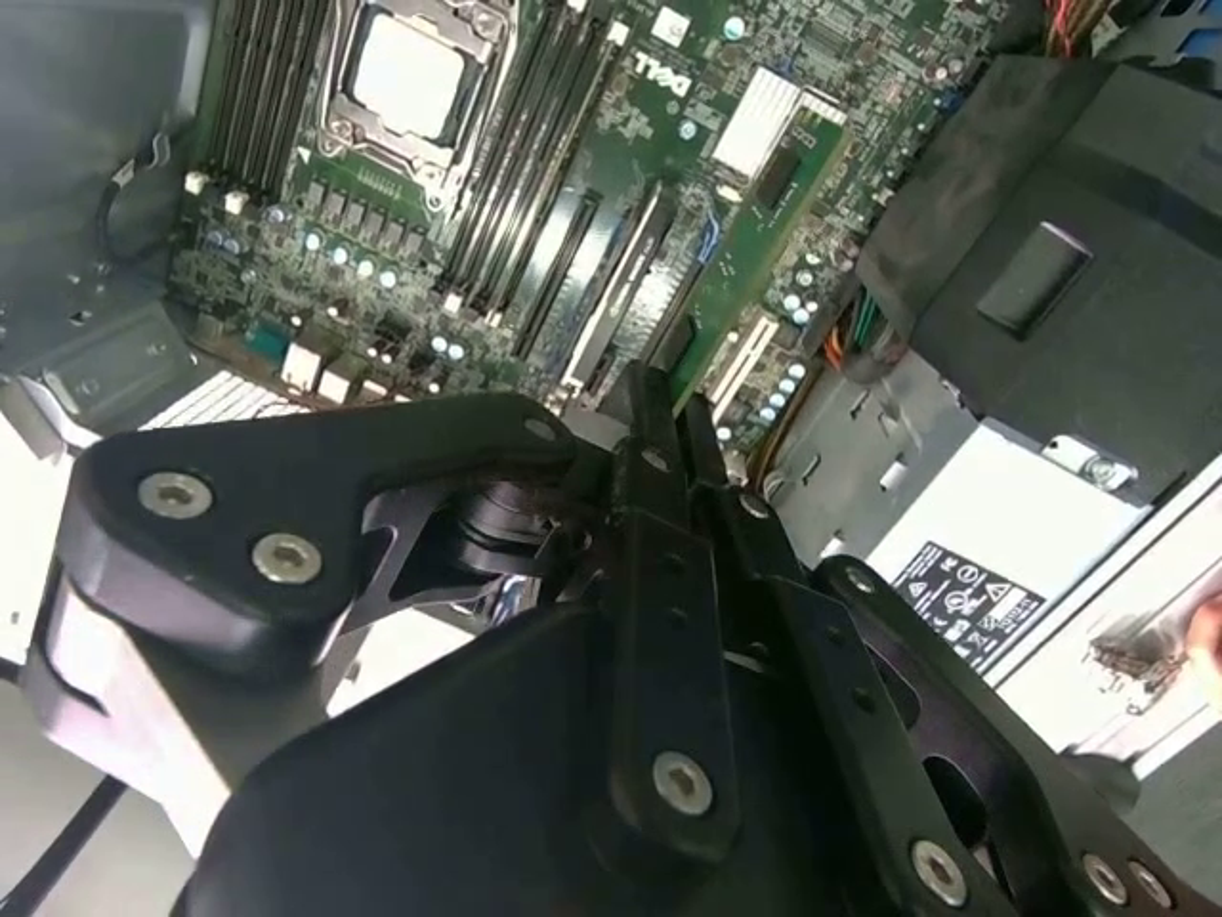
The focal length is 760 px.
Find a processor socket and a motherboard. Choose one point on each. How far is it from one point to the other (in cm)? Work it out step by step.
Processor socket: at (417, 71), depth ≈ 33.1 cm
Motherboard: at (447, 195), depth ≈ 36.2 cm
Offset across the image ≈ 4.5 cm
Depth offset = 36.2 − 33.1 = 3.1 cm
Straight-line distance = √(offset across the image² + depth offset²) = √(4.5² + 3.1²) = 5.5 cm
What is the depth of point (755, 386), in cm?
39.2
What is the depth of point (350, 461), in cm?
8.7
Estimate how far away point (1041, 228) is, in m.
0.224
